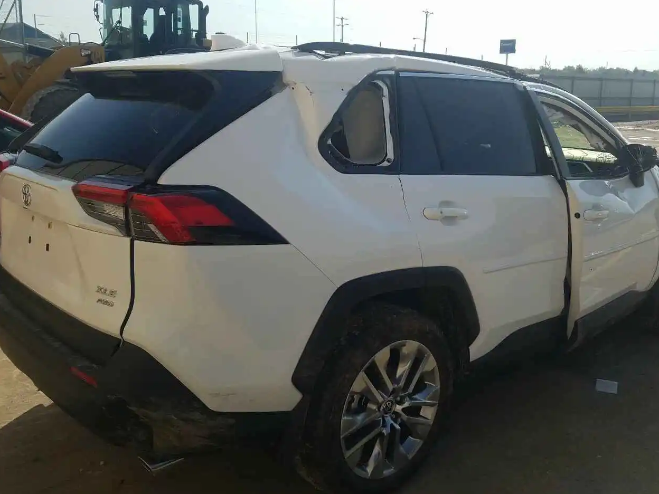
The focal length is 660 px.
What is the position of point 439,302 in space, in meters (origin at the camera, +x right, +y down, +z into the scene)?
(0.48, 0.25, 2.91)

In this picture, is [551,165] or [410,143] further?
[551,165]

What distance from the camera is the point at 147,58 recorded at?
113 inches

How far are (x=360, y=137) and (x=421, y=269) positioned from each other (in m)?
0.59

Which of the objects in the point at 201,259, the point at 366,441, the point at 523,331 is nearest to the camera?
the point at 201,259

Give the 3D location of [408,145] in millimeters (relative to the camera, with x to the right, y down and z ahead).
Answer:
(338, -431, 2793)

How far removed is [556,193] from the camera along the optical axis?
334 cm

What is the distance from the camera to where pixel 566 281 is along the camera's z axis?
3449 mm

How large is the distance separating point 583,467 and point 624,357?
1510mm

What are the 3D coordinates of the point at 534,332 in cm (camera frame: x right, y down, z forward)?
(104, 43, 332)

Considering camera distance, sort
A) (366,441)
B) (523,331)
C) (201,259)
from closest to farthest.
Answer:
(201,259), (366,441), (523,331)

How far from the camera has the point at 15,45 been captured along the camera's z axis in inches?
530

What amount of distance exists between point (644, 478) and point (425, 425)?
105 centimetres

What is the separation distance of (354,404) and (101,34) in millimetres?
13149

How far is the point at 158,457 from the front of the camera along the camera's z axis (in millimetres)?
2323

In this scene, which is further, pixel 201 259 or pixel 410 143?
pixel 410 143

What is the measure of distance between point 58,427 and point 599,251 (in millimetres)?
2968

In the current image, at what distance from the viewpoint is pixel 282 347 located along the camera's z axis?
2301mm

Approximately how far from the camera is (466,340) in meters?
3.00

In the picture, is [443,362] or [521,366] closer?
[443,362]

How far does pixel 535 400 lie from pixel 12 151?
3.09 meters

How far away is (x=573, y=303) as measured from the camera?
3.48m

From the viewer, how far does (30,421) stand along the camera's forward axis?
3422mm
